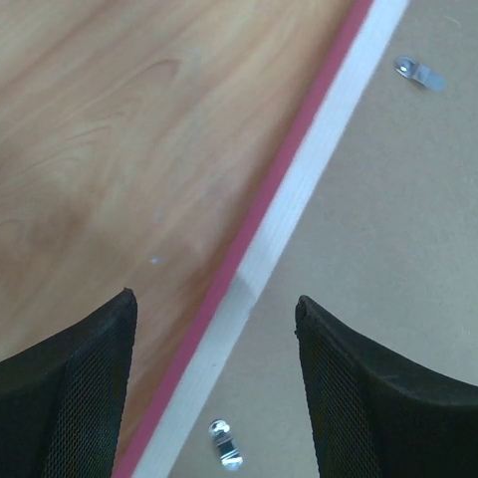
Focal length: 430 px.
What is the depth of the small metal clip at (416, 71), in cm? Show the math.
Actual size ~ 2.5 cm
Edges: (395, 60), (443, 86)
Apparent size = sqrt((443 - 395)**2 + (86 - 60)**2) = 55 px
Depth = focal length * actual size / apparent size = 430 * 2.5 / 55 = 19.5 cm
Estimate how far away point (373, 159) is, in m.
0.194
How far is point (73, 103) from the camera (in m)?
0.163
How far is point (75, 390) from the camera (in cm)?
8.6
